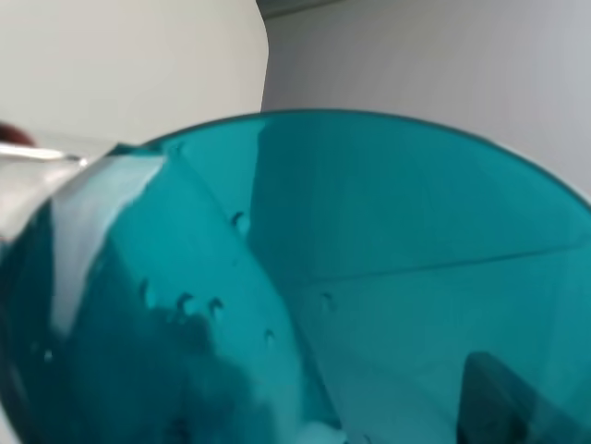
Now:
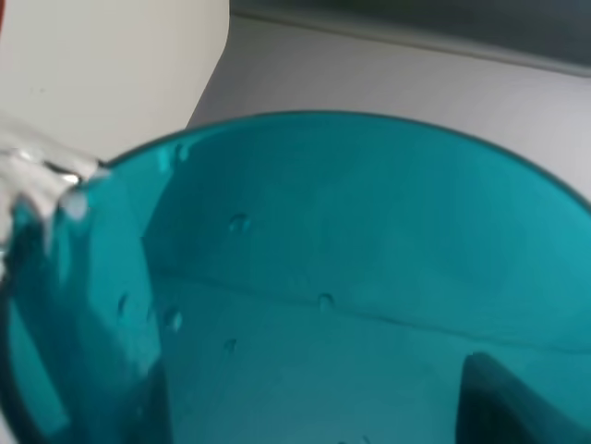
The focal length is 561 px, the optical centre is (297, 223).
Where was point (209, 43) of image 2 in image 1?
[253, 55]
